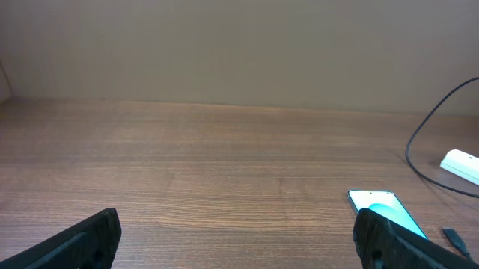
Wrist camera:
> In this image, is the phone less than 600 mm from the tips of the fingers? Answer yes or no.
yes
